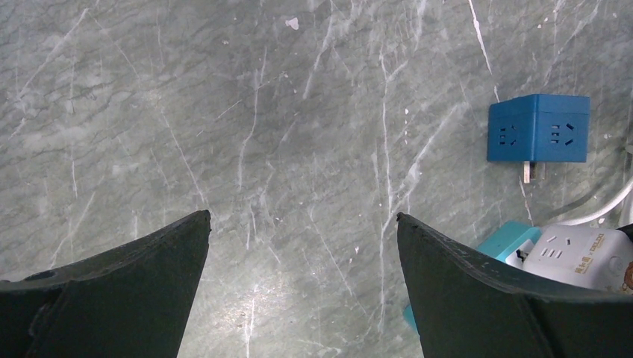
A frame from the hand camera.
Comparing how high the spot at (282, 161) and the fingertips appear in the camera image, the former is higher.
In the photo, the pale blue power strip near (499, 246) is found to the right of the gripper.
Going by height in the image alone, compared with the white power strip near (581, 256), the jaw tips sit higher.
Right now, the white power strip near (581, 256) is 9 inches from the gripper tips.
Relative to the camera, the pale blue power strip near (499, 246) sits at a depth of 13 inches.
